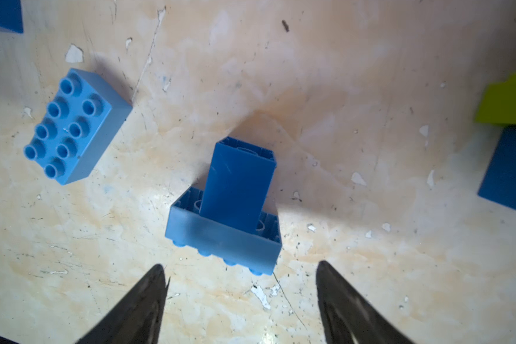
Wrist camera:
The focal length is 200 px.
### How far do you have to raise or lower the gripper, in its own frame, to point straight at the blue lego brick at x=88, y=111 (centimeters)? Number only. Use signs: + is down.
-6.1

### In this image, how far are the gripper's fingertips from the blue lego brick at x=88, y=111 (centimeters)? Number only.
11.9

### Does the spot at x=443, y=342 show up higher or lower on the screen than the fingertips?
lower

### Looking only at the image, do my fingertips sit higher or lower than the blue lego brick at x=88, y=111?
lower

